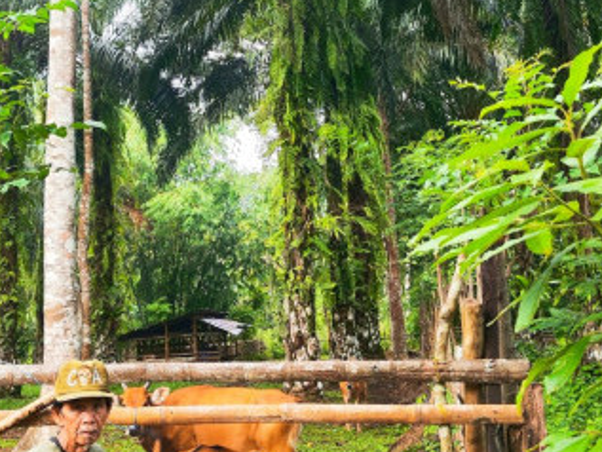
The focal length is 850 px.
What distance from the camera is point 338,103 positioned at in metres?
14.2

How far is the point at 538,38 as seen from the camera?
1366cm

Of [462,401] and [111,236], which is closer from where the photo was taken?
[462,401]

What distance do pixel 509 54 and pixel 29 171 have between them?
1846cm

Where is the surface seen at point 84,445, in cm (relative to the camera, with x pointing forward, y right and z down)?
(348, -89, 90)

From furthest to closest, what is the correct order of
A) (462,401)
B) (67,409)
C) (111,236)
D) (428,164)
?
(111,236), (428,164), (462,401), (67,409)

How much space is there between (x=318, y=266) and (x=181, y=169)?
66.2ft

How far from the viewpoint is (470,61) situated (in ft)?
44.2

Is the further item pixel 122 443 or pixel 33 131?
pixel 122 443

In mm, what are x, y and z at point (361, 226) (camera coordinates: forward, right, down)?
(14845, 1016, 3)

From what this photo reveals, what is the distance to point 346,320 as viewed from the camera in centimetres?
1426

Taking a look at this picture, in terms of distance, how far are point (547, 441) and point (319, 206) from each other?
11.2 metres

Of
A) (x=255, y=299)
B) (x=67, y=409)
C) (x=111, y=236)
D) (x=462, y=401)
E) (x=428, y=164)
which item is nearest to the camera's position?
(x=67, y=409)

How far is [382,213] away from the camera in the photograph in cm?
1476

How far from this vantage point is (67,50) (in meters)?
7.24

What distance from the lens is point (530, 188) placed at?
226 cm

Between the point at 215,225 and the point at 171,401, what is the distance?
24.1 meters

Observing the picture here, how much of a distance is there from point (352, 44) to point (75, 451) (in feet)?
37.9

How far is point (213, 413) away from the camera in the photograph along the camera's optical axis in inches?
161

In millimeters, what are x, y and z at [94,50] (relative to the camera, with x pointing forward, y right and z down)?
(17861, -4456, -3782)

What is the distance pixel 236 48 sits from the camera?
737 inches

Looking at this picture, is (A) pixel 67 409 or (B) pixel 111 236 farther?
(B) pixel 111 236

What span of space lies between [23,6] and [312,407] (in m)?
15.0
